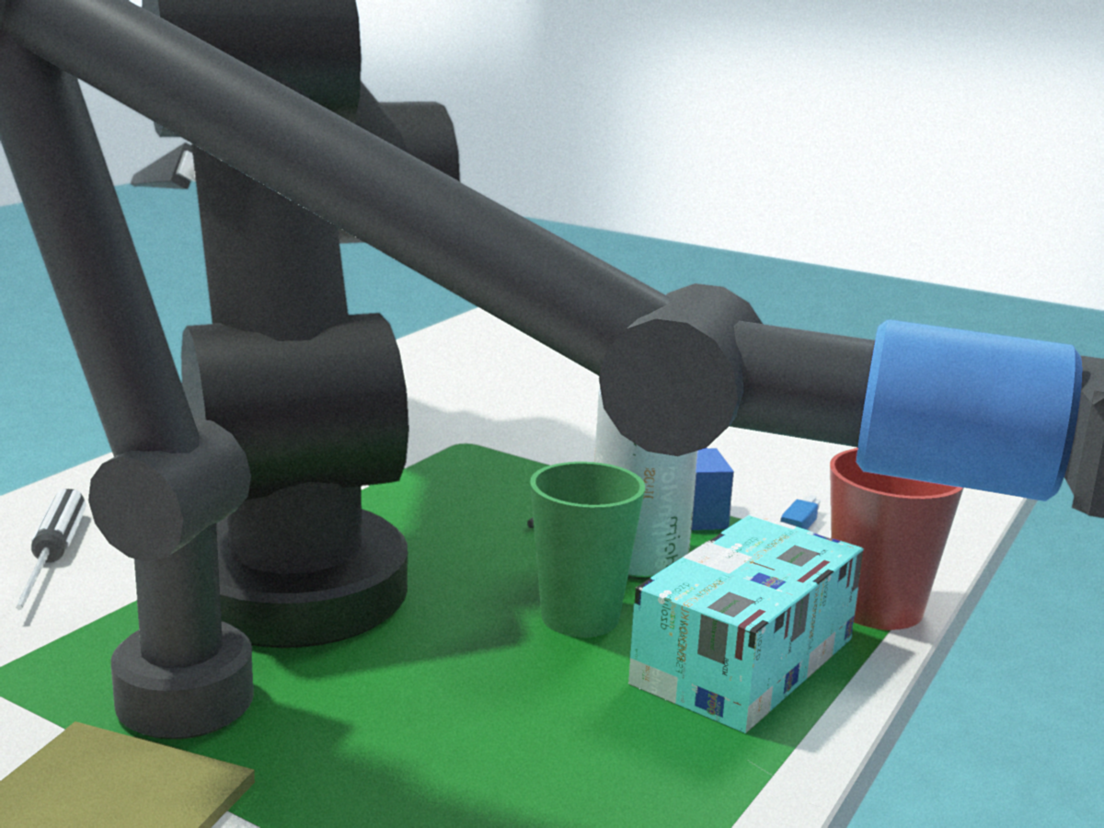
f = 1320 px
Q: Compare the depth of the screwdriver at <54, 534> and the box at <743, 619>. Which is farther?
A: screwdriver
Q: Which one is closer up, pixel <882, 383> or the plug at <801, 512>?
A: pixel <882, 383>
Q: Estimate how far from the lens the cup at <891, 538> is. (in mm) Just the number.
A: 773
Q: What's the distance between pixel <261, 389> and the screwdriver at <54, 534> in mm? Just the number.
A: 216
Q: From the camera, how far is pixel <599, 619> in mm? Just the number.
A: 776
Q: Which of these two is further from the camera: pixel <743, 705>, pixel <690, 355>?
A: pixel <743, 705>
Q: Depth to pixel <406, 403>, please. (in mm) Just the number.
A: 744
